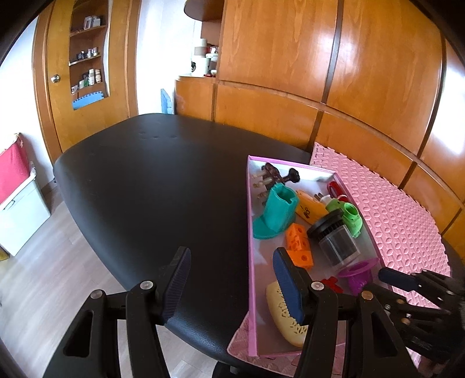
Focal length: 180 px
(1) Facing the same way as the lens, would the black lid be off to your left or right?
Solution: right
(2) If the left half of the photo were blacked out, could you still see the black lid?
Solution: yes
